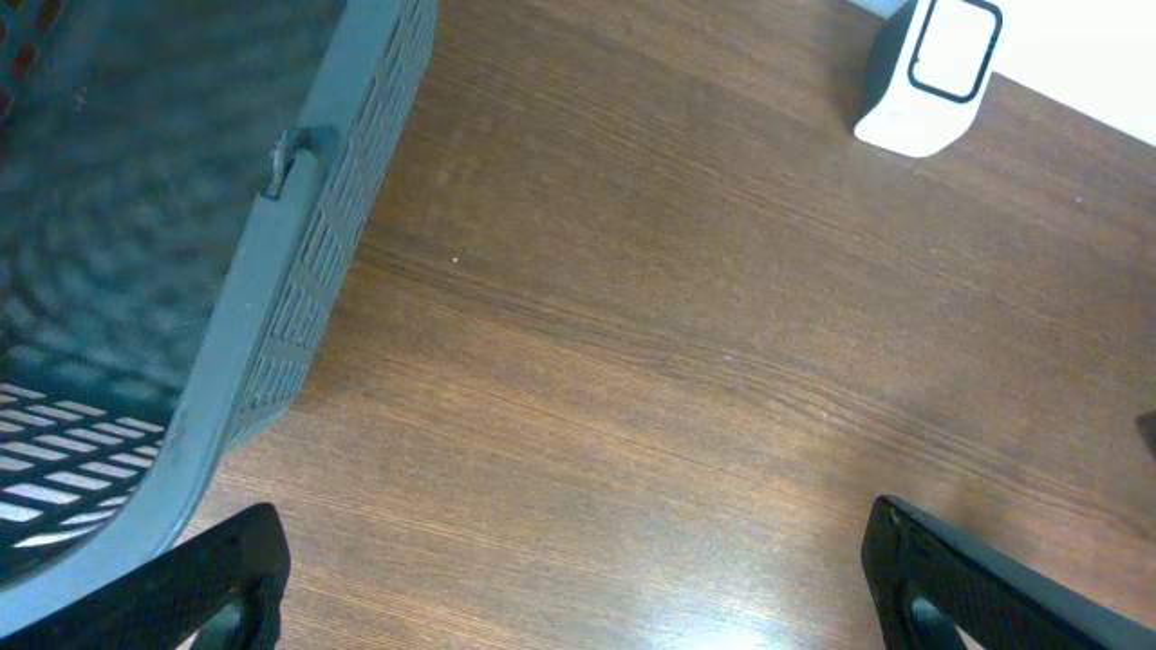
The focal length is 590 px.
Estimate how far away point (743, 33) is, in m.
0.563
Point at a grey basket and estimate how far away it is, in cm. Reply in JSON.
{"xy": [170, 273], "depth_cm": 42.6}
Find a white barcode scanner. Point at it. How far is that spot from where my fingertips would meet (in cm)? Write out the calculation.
Where the fingertips would meet: at (573, 534), depth ≈ 9.5 cm
White barcode scanner: at (929, 62), depth ≈ 51.3 cm
Forward = object depth - fingertip depth = 51.3 - 9.5 = 41.8 cm
Right of the fingertips ≈ 31.0 cm
Down from the fingertips ≈ -26.8 cm
Total distance = sqrt(forward^2 + right^2 + down^2) = sqrt(41.8^2 + 31.0^2 + (-26.8)^2) = 58.5 cm
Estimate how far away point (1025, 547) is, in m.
0.554
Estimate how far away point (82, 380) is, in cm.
40.6
